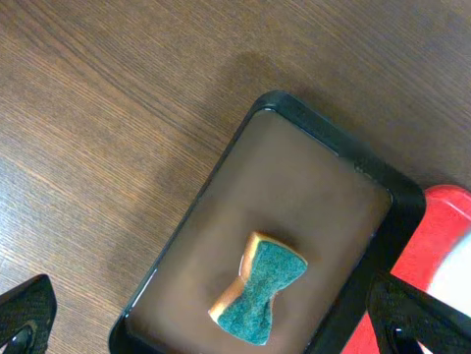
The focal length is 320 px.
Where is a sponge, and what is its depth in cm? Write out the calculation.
Position in the image: (273, 265)
Edge pixels: (233, 334), (282, 243)
Size in the image = √((282 − 233)² + (334 − 243)²) = 103 px
Physical size ≈ 9.2 cm
Depth = focal length × physical size ÷ size in the image = 320 × 9.2 ÷ 103 = 28.6 cm
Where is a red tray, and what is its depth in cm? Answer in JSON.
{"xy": [455, 211], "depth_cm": 33.6}
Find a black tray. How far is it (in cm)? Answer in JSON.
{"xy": [334, 330], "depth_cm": 31.0}
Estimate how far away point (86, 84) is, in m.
0.296
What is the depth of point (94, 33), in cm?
29.7
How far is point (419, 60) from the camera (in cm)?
33.7
